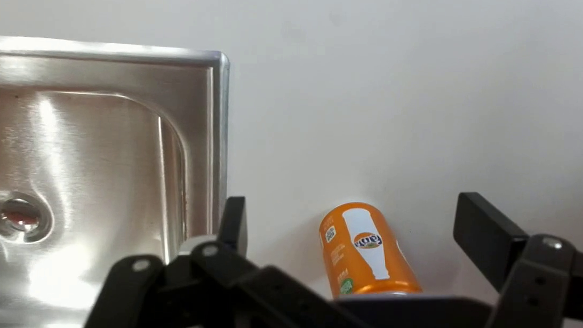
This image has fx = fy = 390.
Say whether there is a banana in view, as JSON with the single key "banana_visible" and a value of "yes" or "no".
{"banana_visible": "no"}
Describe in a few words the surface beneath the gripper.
A plain white countertop
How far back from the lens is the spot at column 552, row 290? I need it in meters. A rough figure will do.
0.09m
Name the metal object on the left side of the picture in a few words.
A stainless steel sink
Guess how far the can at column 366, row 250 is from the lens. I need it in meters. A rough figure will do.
0.26m
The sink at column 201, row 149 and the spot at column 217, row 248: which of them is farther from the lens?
the sink at column 201, row 149
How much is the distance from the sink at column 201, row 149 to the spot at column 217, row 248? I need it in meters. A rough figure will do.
0.19m
